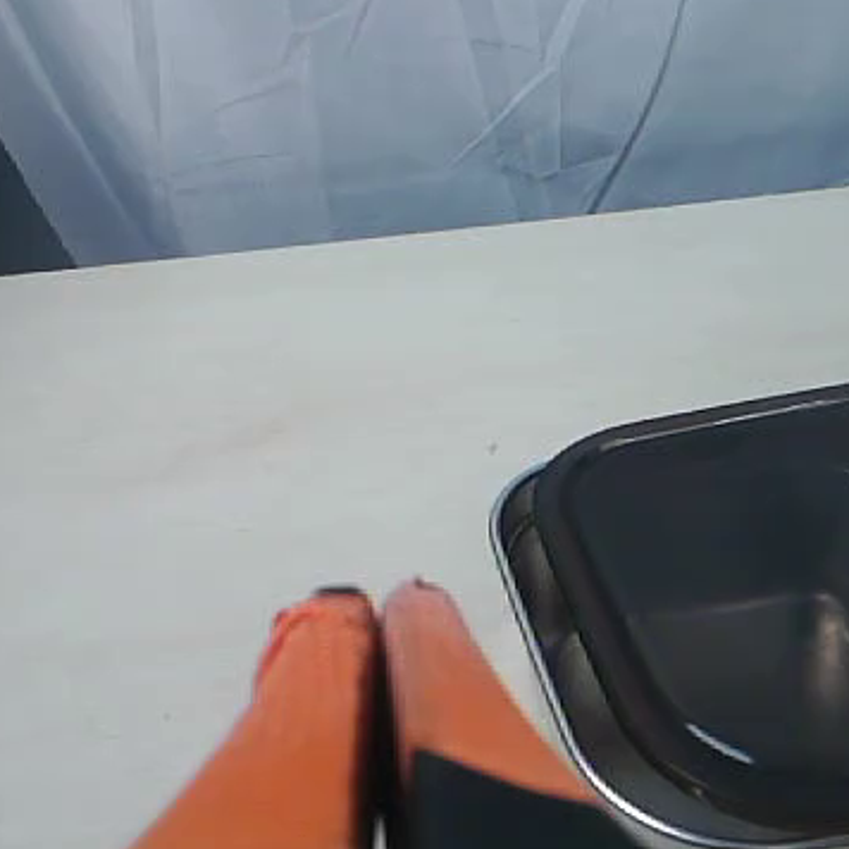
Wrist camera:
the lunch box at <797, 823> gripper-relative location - 88 millimetres right, 102 millimetres down, 94 millimetres forward.
